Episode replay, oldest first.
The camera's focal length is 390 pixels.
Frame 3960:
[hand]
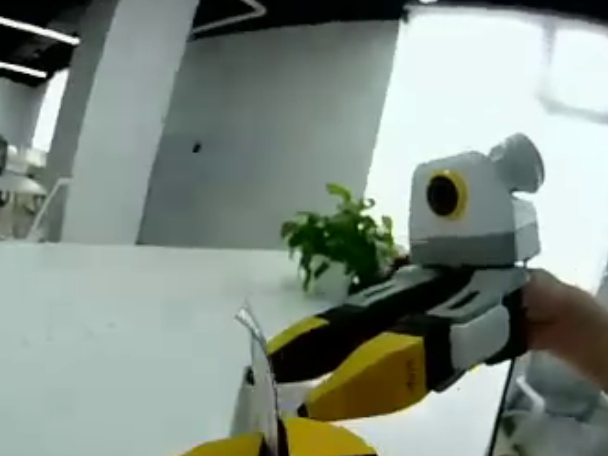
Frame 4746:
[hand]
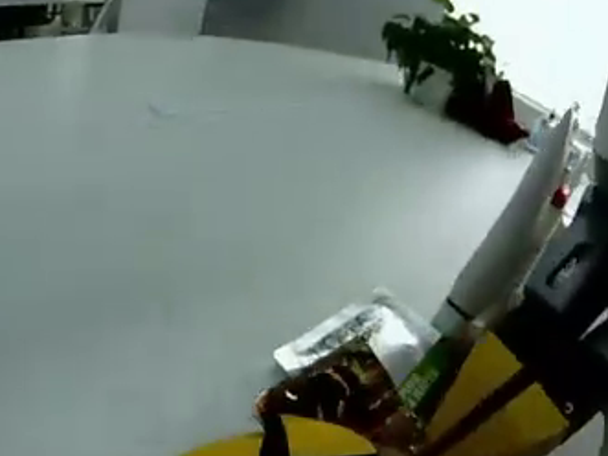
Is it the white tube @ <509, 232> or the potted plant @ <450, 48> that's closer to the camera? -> white tube
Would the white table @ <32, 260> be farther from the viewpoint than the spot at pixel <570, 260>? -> Yes
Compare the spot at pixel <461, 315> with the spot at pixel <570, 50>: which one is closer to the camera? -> spot at pixel <461, 315>
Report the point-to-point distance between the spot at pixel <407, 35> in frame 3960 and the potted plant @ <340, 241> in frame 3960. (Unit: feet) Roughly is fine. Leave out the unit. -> 7
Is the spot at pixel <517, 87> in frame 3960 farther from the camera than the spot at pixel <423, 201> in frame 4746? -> Yes
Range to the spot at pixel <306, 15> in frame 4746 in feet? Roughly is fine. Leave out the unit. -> 9
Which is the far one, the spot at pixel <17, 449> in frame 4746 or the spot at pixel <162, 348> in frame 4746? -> spot at pixel <162, 348> in frame 4746
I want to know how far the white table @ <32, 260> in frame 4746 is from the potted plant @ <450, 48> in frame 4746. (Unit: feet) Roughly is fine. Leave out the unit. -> 4
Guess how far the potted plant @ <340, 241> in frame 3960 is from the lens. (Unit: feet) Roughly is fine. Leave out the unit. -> 4
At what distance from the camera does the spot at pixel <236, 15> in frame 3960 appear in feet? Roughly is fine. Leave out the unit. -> 11
